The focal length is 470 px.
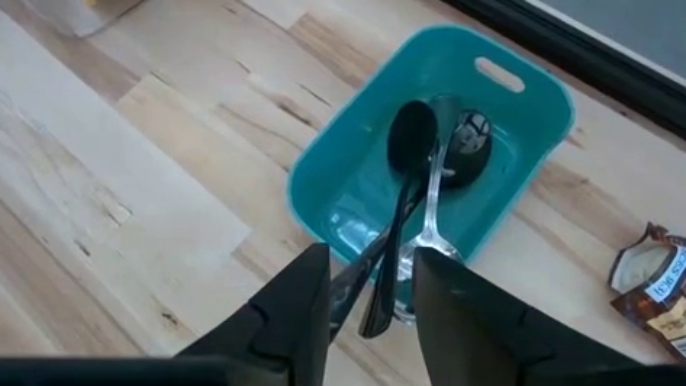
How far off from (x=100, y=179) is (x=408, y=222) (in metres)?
0.21

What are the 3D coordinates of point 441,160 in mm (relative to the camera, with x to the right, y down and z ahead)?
(58, -19, 279)

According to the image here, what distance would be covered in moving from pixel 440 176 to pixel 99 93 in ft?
0.85

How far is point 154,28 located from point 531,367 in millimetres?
385

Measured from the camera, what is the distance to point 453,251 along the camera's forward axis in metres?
0.23

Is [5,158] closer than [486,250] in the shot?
No

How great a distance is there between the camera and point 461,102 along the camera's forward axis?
31.8 centimetres

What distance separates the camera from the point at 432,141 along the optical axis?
285 millimetres

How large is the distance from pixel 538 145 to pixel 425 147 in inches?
2.69

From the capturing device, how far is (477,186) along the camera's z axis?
0.30 metres

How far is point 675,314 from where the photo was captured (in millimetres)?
248

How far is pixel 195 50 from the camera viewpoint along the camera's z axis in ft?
1.17

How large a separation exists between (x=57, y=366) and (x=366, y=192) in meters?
0.27

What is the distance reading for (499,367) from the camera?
6.4 cm

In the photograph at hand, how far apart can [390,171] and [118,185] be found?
0.19 m

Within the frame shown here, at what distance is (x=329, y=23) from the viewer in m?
0.36

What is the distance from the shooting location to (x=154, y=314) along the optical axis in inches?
11.21

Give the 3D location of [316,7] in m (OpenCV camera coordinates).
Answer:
(-0.021, -0.146, 0.367)

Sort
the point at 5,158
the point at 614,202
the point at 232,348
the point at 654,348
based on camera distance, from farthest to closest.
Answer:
1. the point at 5,158
2. the point at 614,202
3. the point at 654,348
4. the point at 232,348

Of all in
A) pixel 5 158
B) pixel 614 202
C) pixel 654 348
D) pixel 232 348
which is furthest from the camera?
pixel 5 158

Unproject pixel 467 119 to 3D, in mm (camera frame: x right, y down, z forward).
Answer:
(81, -48, 307)

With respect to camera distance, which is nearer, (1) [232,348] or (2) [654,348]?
(1) [232,348]

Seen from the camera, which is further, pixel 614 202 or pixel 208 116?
pixel 208 116
